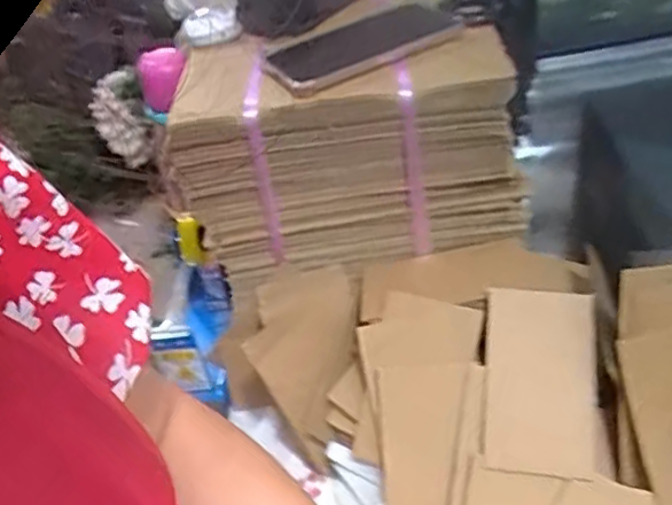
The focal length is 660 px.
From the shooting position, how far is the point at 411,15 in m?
0.661

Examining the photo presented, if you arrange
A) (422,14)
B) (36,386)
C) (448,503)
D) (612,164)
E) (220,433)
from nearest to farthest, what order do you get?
(36,386) < (220,433) < (448,503) < (612,164) < (422,14)

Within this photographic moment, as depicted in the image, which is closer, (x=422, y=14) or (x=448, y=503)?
(x=448, y=503)

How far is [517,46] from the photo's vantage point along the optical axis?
0.611m

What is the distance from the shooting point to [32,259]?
0.282 metres

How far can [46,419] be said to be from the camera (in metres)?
0.230

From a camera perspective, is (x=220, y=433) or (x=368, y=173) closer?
(x=220, y=433)

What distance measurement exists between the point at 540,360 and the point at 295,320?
221 millimetres

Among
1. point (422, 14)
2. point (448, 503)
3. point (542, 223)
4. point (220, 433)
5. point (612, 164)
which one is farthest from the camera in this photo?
point (542, 223)

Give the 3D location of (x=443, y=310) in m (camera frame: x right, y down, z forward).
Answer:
(0.089, 0.048, 0.550)

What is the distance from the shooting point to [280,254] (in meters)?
0.613

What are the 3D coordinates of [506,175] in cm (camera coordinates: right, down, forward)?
(15.3, -7.0, 59.6)

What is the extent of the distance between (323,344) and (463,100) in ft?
0.833

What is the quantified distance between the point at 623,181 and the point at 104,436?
0.473 meters

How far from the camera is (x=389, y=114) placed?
0.542 meters

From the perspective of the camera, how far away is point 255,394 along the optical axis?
2.055 ft

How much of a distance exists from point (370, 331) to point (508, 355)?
11.4cm

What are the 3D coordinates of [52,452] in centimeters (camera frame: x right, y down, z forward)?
(-9.6, 6.7, 22.4)

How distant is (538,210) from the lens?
73.9 centimetres

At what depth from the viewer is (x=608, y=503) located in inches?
19.04

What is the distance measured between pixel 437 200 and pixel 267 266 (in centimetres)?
17.4

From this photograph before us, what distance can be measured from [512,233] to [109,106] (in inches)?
18.12

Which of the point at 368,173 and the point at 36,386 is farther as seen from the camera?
the point at 368,173
